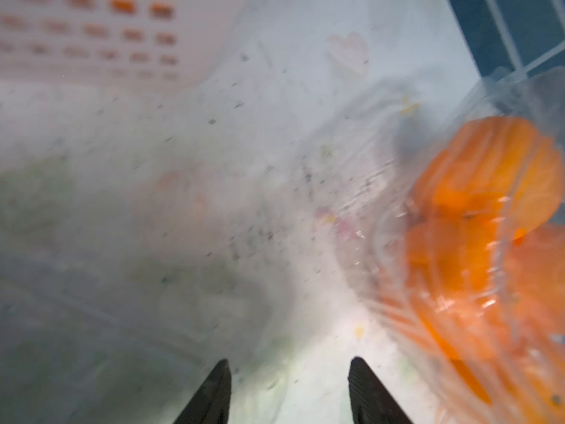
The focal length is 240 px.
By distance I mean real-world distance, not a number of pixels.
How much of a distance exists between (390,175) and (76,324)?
19.9 cm

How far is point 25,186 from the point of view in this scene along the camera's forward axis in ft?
0.358

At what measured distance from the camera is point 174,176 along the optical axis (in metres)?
0.129

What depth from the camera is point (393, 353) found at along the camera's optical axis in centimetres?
15.0

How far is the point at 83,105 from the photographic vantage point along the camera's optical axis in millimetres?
122

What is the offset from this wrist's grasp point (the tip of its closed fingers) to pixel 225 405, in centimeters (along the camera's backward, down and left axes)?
(1.3, 0.6, 2.3)

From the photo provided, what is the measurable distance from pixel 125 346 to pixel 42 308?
0.119 ft

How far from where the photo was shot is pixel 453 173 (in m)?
0.132

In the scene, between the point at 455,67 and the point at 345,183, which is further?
the point at 455,67

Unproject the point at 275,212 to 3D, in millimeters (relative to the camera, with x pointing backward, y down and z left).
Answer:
(-143, 1, 4)

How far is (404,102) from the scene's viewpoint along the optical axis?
19.7 centimetres

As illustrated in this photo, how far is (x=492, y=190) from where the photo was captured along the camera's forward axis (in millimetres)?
117

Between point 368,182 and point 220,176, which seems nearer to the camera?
point 220,176

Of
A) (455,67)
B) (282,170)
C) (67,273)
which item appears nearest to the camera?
(67,273)

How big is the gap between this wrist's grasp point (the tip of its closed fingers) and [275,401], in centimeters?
5.0

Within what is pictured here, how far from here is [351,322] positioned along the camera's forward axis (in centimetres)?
14.5

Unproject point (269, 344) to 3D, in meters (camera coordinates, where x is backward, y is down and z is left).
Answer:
(-0.127, 0.068, 0.007)

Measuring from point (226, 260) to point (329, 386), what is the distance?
9.1 cm

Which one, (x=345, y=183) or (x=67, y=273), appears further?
(x=345, y=183)

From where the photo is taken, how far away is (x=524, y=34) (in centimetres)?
25.2

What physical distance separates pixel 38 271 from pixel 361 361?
13.9 cm

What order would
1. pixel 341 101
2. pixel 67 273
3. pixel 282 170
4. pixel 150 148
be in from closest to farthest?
pixel 67 273 < pixel 150 148 < pixel 282 170 < pixel 341 101

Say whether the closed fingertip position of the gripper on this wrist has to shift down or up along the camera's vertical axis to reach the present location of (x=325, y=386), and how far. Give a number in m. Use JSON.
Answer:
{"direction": "down", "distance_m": 0.039}

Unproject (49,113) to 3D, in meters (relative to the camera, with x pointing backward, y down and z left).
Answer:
(-0.117, -0.043, 0.108)

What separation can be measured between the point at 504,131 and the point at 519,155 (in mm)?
16

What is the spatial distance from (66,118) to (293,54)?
134 millimetres

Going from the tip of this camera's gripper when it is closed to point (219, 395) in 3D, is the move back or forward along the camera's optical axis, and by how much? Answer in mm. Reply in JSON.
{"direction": "back", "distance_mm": 19}
